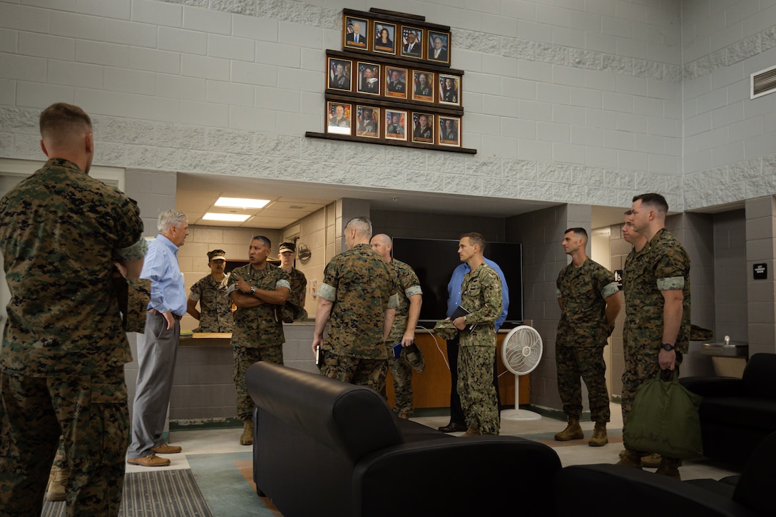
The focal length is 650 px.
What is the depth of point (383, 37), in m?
6.27
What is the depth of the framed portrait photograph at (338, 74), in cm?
612.5
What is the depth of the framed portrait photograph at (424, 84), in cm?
642.6
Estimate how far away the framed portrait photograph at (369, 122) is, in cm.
620.7
